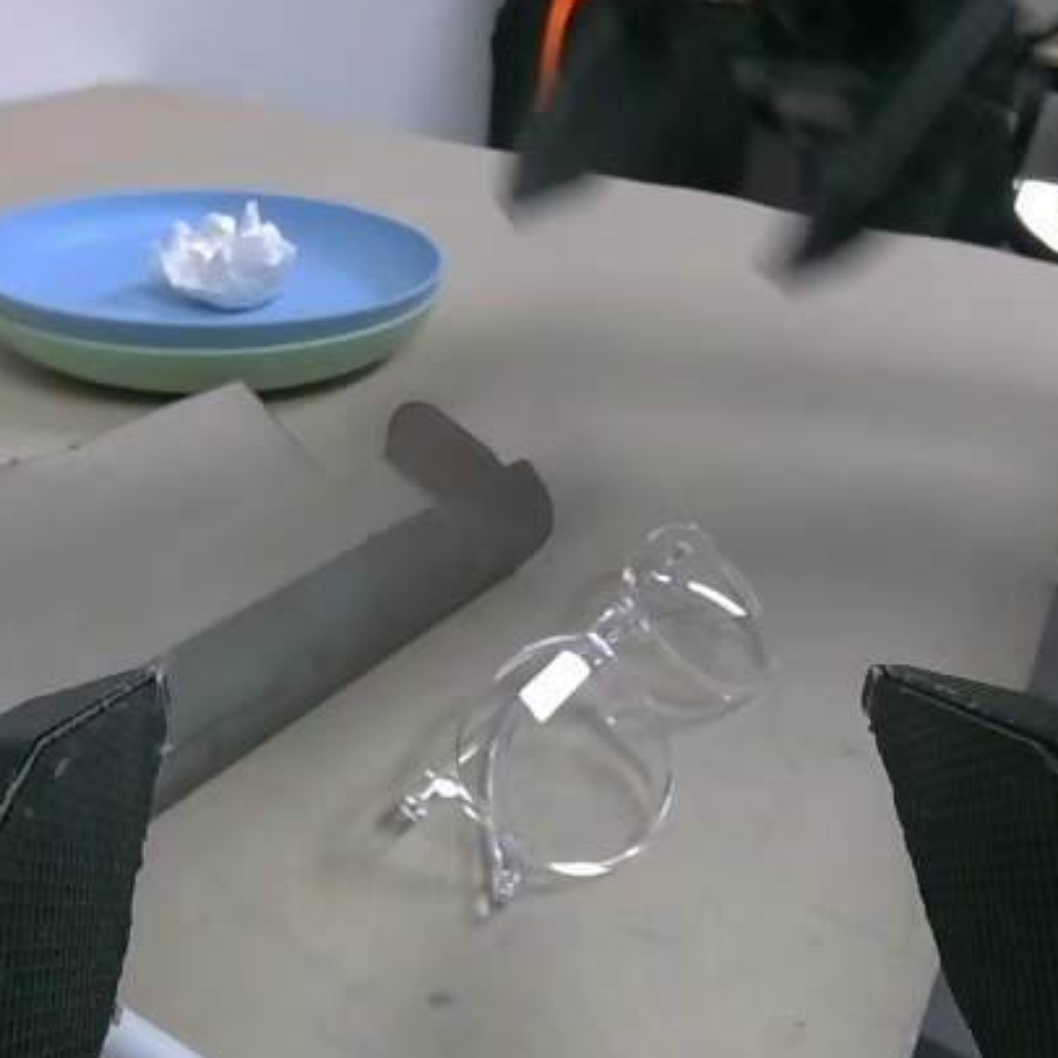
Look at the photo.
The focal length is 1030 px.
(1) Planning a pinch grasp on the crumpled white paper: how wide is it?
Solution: 0.046 m
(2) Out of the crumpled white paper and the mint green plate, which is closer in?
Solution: the mint green plate
